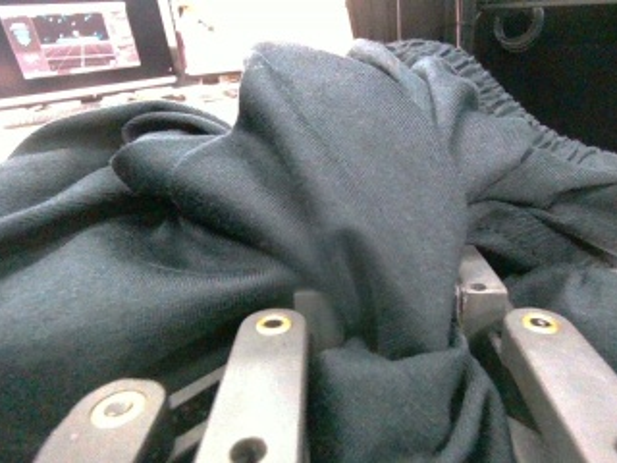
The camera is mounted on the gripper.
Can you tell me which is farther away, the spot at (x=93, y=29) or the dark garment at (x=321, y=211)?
Looks like the spot at (x=93, y=29).
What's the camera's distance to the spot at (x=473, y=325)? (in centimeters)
Its depth is about 7.8 cm.
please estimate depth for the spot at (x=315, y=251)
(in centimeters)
Looks like 7.7 cm.
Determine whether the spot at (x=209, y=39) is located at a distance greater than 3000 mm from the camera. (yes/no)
No.
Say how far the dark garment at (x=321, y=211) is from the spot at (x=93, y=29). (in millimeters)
Somewhere around 1630 mm.
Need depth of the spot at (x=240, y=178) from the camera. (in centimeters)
It's 8.1 cm away.
